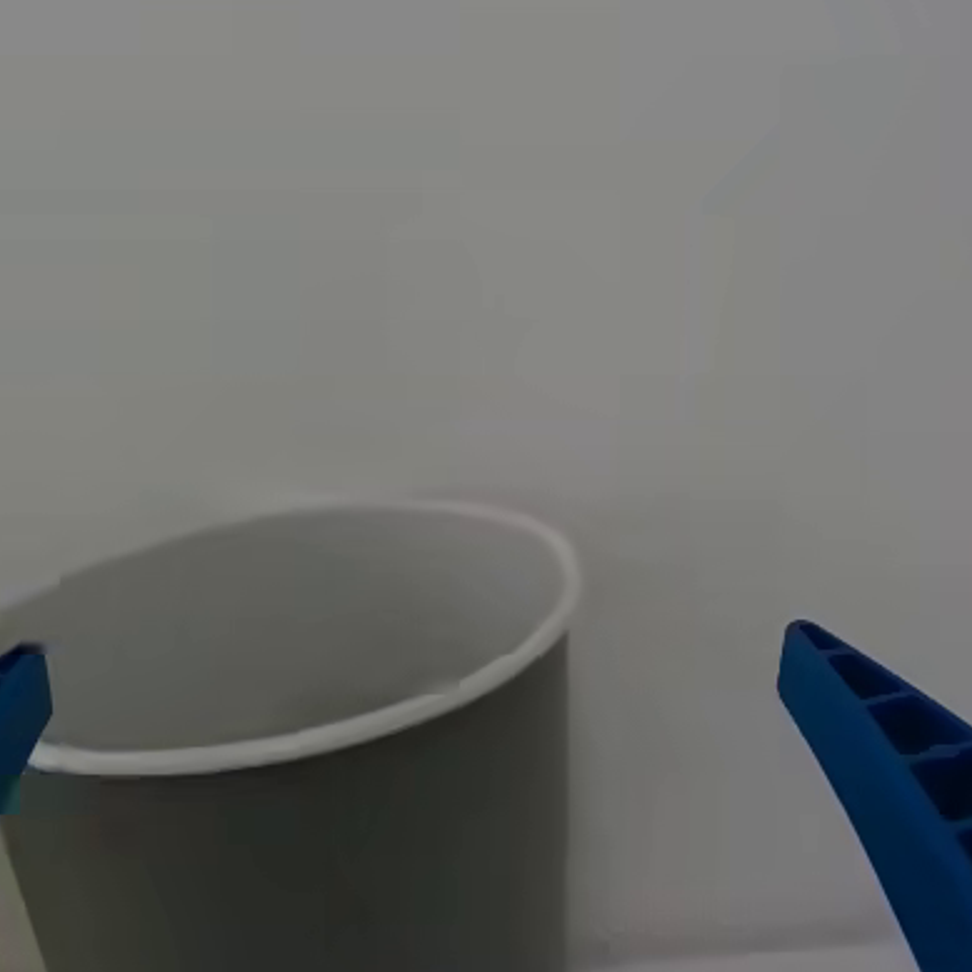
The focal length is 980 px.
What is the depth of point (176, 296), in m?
0.419
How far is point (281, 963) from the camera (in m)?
0.252
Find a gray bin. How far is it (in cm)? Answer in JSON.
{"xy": [308, 838], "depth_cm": 24.2}
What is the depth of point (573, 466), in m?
0.421
